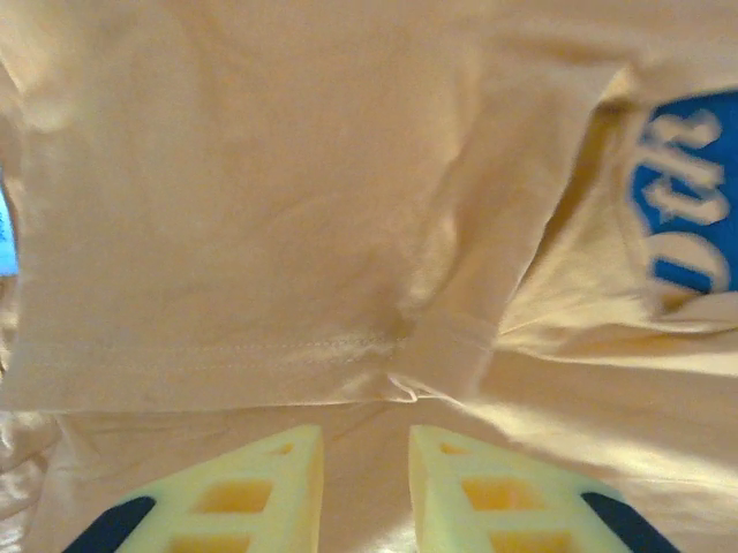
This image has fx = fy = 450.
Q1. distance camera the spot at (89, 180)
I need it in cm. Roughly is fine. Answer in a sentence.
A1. The z-distance from the camera to the spot at (89, 180) is 16cm.

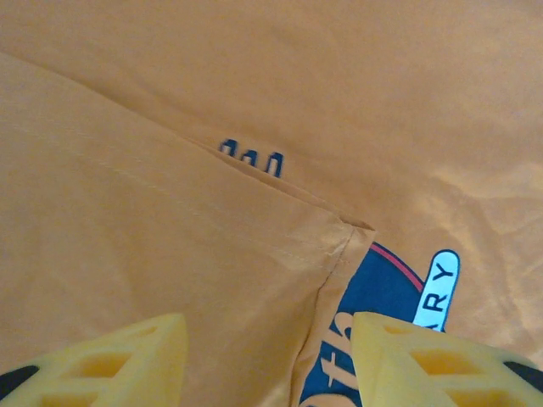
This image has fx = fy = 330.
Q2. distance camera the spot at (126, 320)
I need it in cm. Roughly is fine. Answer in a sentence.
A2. The z-distance from the camera to the spot at (126, 320) is 13cm.

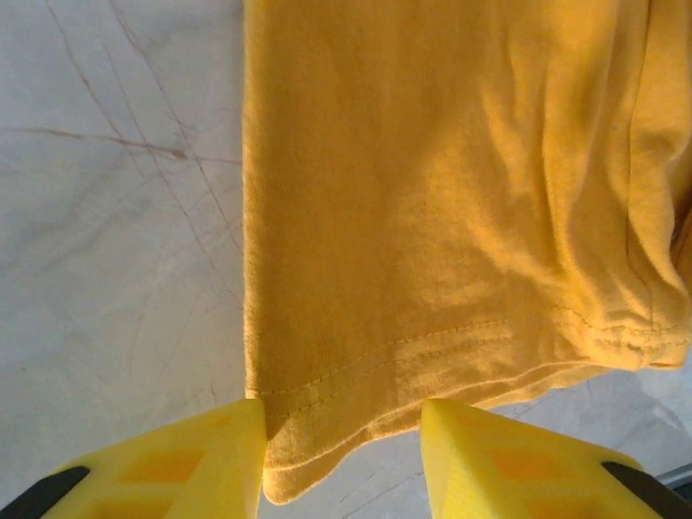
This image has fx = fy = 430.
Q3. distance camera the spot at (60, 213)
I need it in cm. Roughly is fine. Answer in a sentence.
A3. The z-distance from the camera to the spot at (60, 213) is 7cm.

